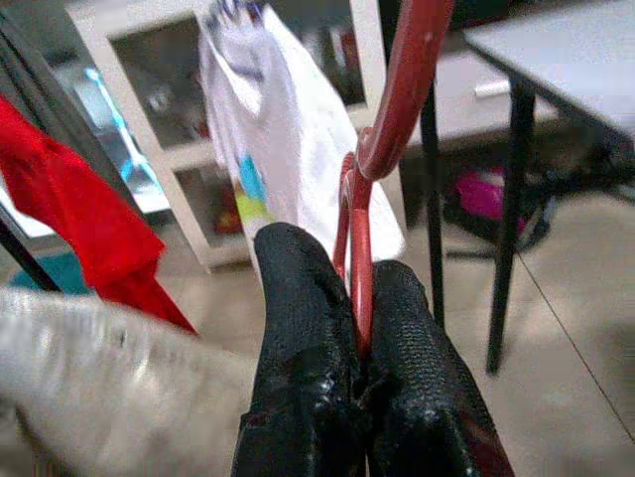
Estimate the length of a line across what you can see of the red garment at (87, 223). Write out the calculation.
Physical span ≈ 8.0 cm
Opposite edges: (68, 242), (117, 195)
Apparent span = √((117 - 68)² + (242 - 195)²) = 68 px
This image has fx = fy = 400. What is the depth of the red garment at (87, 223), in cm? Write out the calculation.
Distance = focal length · physical span / apparent span = 400 · 8.0 / 68 = 47.1 cm
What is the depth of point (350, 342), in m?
0.066
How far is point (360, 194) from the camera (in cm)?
8.8
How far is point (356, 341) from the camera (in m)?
0.069
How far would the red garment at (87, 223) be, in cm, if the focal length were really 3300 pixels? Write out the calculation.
Distance = focal length · physical span / apparent span = 3300 · 8.0 / 68 = 388.2 cm
